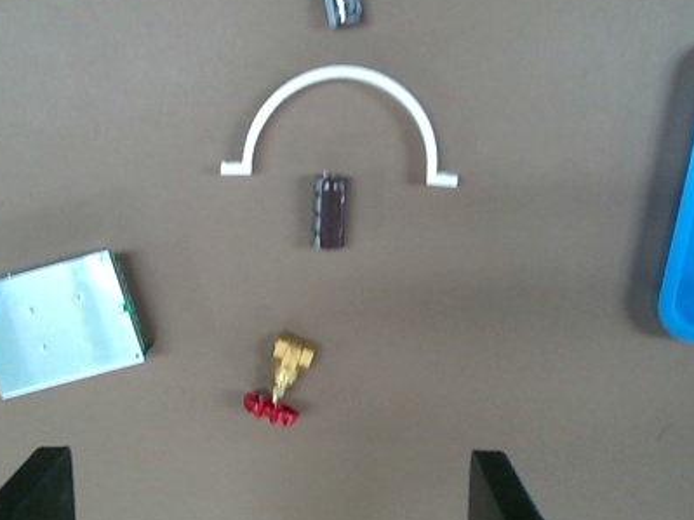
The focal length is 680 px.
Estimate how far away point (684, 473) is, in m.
0.64
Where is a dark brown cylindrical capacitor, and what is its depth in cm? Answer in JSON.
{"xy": [329, 207], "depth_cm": 56.5}
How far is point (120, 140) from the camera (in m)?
0.57
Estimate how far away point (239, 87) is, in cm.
56.9
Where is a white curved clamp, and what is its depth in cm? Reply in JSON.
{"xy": [371, 77], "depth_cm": 54.7}
